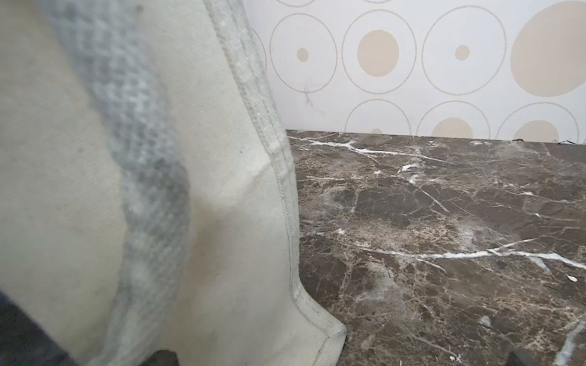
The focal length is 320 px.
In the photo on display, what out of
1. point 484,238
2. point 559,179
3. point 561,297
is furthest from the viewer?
point 559,179

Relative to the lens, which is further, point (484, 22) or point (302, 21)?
point (302, 21)

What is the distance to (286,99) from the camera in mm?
533

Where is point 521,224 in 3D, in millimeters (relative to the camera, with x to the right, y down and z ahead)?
(212, 36, 273)

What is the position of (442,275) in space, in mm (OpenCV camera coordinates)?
(121, 70, 246)

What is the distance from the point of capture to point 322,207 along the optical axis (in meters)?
0.341

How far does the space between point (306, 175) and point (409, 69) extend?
208 millimetres

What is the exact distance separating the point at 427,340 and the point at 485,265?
0.086 m

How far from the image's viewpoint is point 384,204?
0.328 m

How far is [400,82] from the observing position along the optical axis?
0.451 metres

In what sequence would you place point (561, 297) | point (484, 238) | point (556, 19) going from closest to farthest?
point (561, 297) → point (484, 238) → point (556, 19)

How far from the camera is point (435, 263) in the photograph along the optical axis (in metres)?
0.256

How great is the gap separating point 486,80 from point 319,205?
285mm

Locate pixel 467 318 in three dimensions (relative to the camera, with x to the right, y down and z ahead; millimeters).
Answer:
(124, 90, 213)

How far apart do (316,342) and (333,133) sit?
31.9 centimetres

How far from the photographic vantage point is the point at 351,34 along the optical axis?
1.463 feet

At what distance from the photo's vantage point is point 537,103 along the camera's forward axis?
0.393m

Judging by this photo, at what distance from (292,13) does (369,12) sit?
110mm

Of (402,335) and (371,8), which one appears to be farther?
(371,8)

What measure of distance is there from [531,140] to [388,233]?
294mm

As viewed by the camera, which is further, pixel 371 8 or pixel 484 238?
pixel 371 8

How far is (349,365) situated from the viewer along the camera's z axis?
0.673 feet

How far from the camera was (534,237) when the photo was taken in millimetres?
258
